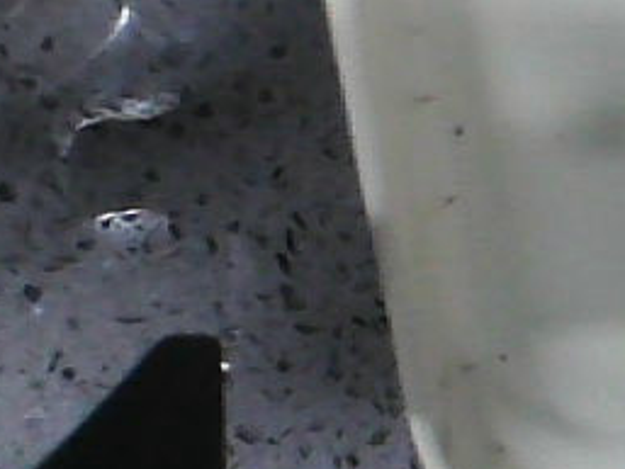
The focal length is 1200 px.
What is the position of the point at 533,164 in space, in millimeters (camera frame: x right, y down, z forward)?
(26, -8, 142)

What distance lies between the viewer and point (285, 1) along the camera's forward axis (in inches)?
5.55

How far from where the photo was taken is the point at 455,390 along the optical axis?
0.486 feet

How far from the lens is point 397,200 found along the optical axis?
0.140 m

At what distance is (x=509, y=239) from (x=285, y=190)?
1.10 inches

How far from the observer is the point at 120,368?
6.24 inches

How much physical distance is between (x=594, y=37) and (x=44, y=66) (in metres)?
0.066

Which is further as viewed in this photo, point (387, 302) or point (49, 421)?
point (49, 421)

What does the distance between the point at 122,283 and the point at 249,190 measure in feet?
0.067

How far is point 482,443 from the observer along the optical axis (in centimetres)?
15.0

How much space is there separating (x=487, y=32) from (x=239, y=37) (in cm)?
3.0

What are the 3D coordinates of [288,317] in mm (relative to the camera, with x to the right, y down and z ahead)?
(-3, 10, 153)

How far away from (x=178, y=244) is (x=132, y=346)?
0.015m

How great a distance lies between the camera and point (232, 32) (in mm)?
143

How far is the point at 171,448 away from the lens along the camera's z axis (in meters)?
0.099

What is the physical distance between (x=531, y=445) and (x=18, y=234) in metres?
0.069

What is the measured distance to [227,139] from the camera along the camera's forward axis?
147mm

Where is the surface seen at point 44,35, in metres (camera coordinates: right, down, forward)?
(-0.032, -0.024, 0.147)

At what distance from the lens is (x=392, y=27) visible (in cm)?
13.7
